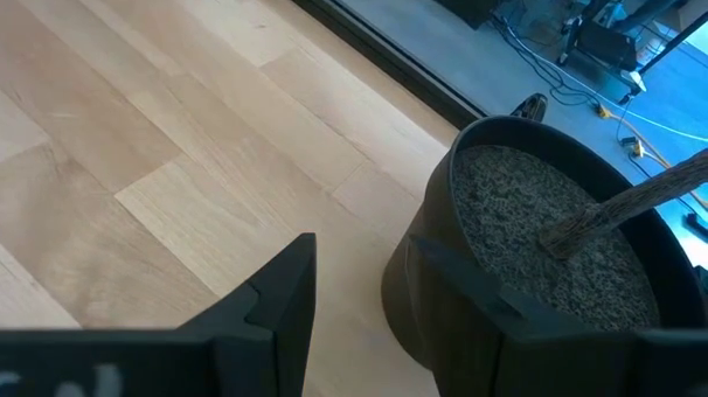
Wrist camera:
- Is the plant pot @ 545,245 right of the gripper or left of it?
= right
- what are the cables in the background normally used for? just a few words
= carrying power or data
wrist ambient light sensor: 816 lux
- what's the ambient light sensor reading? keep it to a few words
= 816 lux
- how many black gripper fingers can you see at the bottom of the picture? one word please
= two
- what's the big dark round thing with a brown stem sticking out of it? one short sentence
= it's a plant pot.
